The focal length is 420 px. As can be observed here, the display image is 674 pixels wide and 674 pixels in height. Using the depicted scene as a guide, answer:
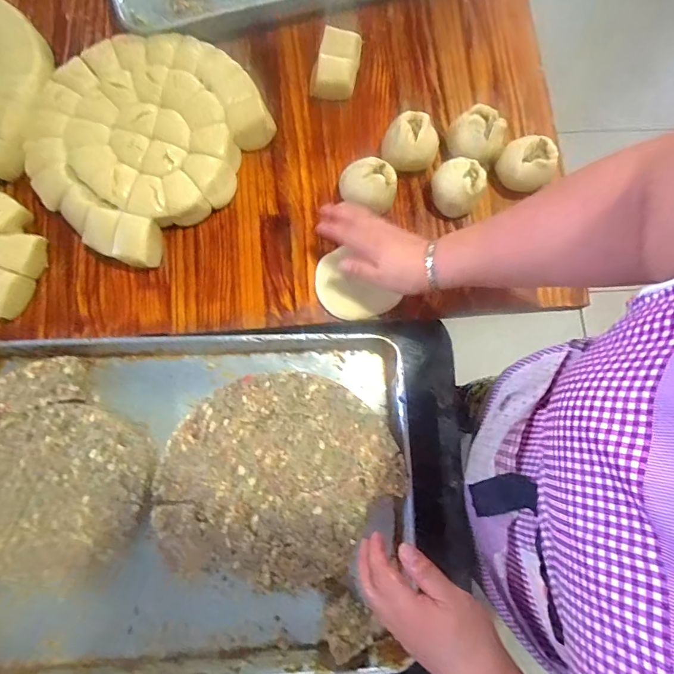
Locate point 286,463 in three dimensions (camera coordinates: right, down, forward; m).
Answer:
(-0.062, 0.156, 0.514)

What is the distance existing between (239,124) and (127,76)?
0.546ft

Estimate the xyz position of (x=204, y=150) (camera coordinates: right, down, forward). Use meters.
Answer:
(-0.179, -0.252, 0.562)

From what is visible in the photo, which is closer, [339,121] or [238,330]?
[238,330]

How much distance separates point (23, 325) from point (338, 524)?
47.7 cm

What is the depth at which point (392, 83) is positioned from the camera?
639 millimetres

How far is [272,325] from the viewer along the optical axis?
558mm

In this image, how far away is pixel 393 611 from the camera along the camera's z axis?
0.365 m

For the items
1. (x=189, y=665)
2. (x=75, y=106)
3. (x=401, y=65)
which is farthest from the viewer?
(x=401, y=65)

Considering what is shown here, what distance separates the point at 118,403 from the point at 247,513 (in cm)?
23.6

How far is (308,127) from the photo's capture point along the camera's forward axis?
2.035 ft

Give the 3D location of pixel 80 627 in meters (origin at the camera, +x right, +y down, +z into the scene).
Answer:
(-0.330, 0.373, 0.536)

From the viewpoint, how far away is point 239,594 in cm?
53.6

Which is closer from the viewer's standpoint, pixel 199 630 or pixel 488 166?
pixel 199 630

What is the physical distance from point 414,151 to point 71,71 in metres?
0.479

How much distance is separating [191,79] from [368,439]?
0.541m

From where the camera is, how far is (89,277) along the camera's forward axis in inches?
22.00

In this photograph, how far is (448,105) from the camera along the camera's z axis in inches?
25.39

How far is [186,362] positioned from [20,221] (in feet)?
0.913

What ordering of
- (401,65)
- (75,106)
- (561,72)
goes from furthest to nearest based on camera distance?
(561,72)
(401,65)
(75,106)

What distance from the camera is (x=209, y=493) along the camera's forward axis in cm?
50.2

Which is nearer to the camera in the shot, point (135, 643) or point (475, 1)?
point (135, 643)

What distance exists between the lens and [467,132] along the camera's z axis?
0.567 m
